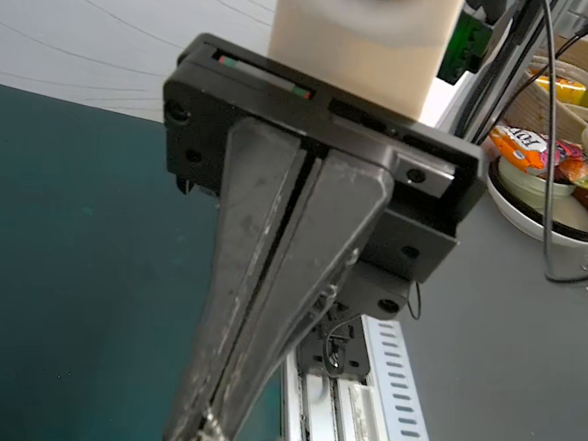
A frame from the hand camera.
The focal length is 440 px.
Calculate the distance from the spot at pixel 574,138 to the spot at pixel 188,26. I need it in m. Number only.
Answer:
0.575
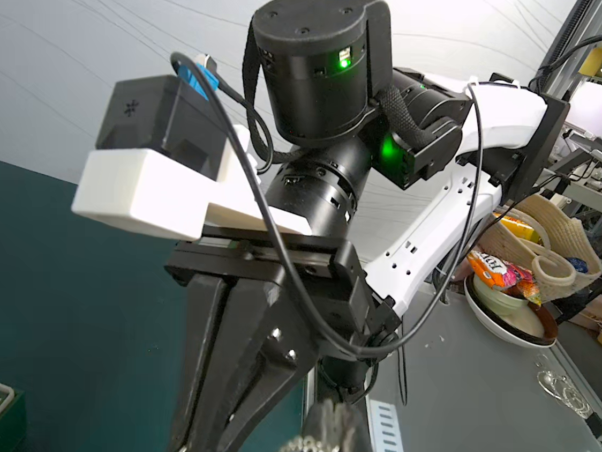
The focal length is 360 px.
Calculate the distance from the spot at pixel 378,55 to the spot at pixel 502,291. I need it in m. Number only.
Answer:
0.632
